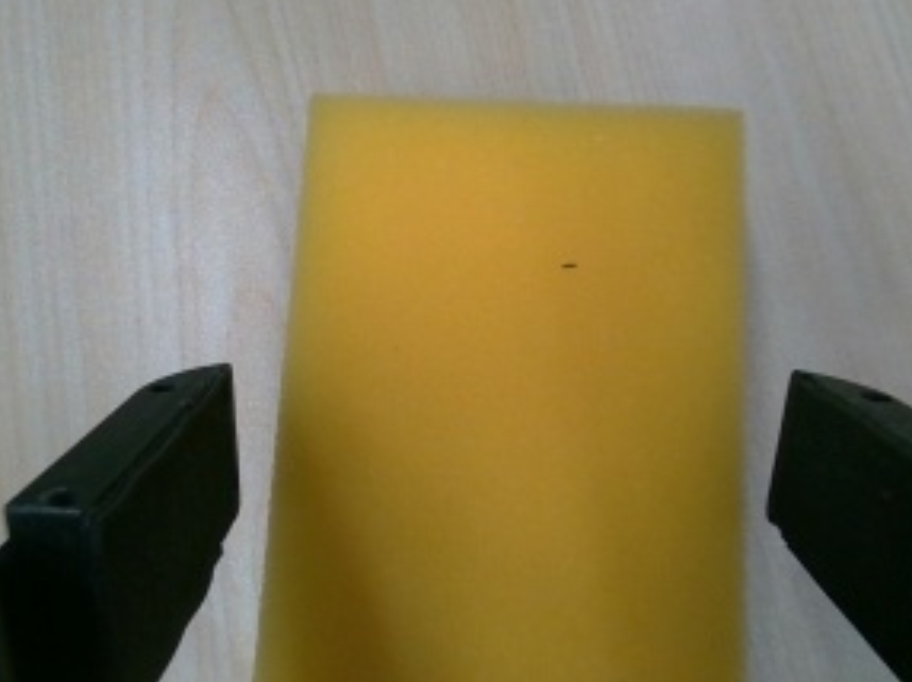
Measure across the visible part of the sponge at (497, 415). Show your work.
Actual span ≈ 6.8 cm
Edge pixels: (281, 414), (740, 417)
Span in the image = √((740 − 281)² + (417 − 414)²) = 459 px
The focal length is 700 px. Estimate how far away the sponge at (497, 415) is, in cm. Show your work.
Distance from the camera = focal length × actual span / span in the image = 700 × 6.8 / 459 = 10.4 cm
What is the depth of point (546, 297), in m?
0.105
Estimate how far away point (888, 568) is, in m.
0.064
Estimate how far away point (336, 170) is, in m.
0.110
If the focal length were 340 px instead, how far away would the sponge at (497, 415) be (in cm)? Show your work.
Distance from the camera = focal length × actual span / span in the image = 340 × 6.8 / 459 = 5.0 cm
